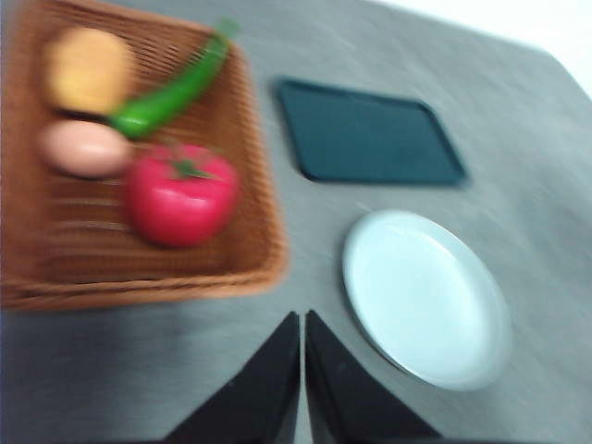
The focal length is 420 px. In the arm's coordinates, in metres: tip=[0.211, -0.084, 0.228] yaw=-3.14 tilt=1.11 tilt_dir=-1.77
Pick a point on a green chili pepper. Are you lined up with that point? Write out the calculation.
Green chili pepper: pixel (149, 111)
Where the gripper would land if it went straight down: below the picture
Offset right in the picture ~ -0.090 m
Offset up in the picture ~ 0.257 m
Picture right, in the arm's axes = (cos(yaw), sin(yaw)) = (cos(-3.14), sin(-3.14)) = (-1.000, -0.002)
Picture up, in the arm's axes = (-sin(yaw), cos(yaw)) = (0.002, -1.000)
Move = offset right * picture right + offset up * picture up = -0.090 * (-1.000, -0.002) + 0.257 * (0.002, -1.000) = (0.091, -0.257) m
Target = tip + move = (0.211, -0.084) + (0.091, -0.257) = (0.302, -0.341) m
Length of the move = sqrt(0.091**2 + (-0.257)**2) = 0.273 m
Lined up (within 0.02 m)? 0.273 >= 0.02, so no
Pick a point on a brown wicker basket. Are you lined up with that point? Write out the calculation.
Brown wicker basket: pixel (72, 254)
Where the gripper would land if it went straight down: below the picture
Offset right in the picture ~ -0.109 m
Offset up in the picture ~ 0.126 m
Picture right, in the arm's axes = (cos(yaw), sin(yaw)) = (cos(-3.14), sin(-3.14)) = (-1.000, -0.002)
Picture up, in the arm's axes = (-sin(yaw), cos(yaw)) = (0.002, -1.000)
Move = offset right * picture right + offset up * picture up = -0.109 * (-1.000, -0.002) + 0.126 * (0.002, -1.000) = (0.109, -0.126) m
Target = tip + move = (0.211, -0.084) + (0.109, -0.126) = (0.320, -0.210) m
Length of the move = sqrt(0.109**2 + (-0.126)**2) = 0.167 m
Lined up (within 0.02 m)? 0.167 >= 0.02, so no
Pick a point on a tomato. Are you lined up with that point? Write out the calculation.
Tomato: pixel (181, 190)
Where the gripper would land if it went straight down: below the picture
Offset right in the picture ~ -0.046 m
Offset up in the picture ~ 0.150 m
Picture right, in the arm's axes = (cos(yaw), sin(yaw)) = (cos(-3.14), sin(-3.14)) = (-1.000, -0.002)
Picture up, in the arm's axes = (-sin(yaw), cos(yaw)) = (0.002, -1.000)
Move = offset right * picture right + offset up * picture up = -0.046 * (-1.000, -0.002) + 0.150 * (0.002, -1.000) = (0.046, -0.150) m
Target = tip + move = (0.211, -0.084) + (0.046, -0.150) = (0.257, -0.234) m
Length of the move = sqrt(0.046**2 + (-0.150)**2) = 0.157 m
Lined up (within 0.02 m)? 0.157 >= 0.02, so no
